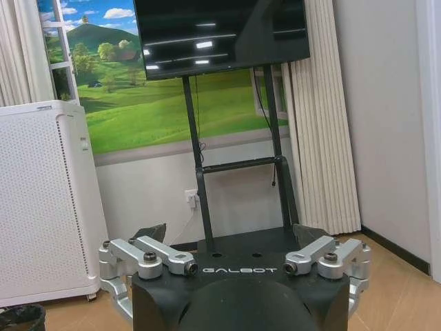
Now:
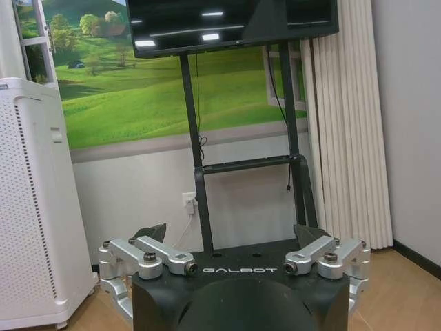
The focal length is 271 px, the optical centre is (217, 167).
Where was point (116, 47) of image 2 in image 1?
[128, 69]
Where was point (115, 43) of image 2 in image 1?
[127, 66]
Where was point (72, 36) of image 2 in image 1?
[91, 61]
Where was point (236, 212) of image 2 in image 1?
[231, 206]
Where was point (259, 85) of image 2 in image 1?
[248, 98]
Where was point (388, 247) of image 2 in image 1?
[357, 231]
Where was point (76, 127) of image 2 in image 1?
[95, 136]
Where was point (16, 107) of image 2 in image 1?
[57, 122]
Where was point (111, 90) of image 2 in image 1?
[124, 105]
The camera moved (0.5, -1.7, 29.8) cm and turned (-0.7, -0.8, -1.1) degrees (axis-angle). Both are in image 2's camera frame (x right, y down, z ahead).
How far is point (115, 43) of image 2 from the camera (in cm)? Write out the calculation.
In image 1: (127, 66)
Lens distortion: small
Without the rotation = (127, 66) rotated by (0.7, 0.8, 1.1) degrees = (133, 61)
Shift in x = 133 - 115 = 18 px
Pixels from centre = 133 - 217 = -84 px
Depth = (focal length × move right - pixels from centre × move ahead) / shift = (271 × 0.5 - (-84) × 29.8) / 18 = (135.5 - (-2503.2)) / 18 = 2638.7 / 18 = 146.6 cm
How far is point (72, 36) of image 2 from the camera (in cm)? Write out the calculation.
In image 1: (91, 61)
Lens distortion: small
Without the rotation = (91, 61) rotated by (0.7, 0.8, 1.1) degrees = (97, 55)
Shift in x = 97 - 72 = 25 px
Pixels from centre = 97 - 217 = -120 px
Depth = (focal length × move right - pixels from centre × move ahead) / shift = (271 × 0.5 - (-120) × 29.8) / 25 = (135.5 - (-3576)) / 25 = 3711.5 / 25 = 148.5 cm
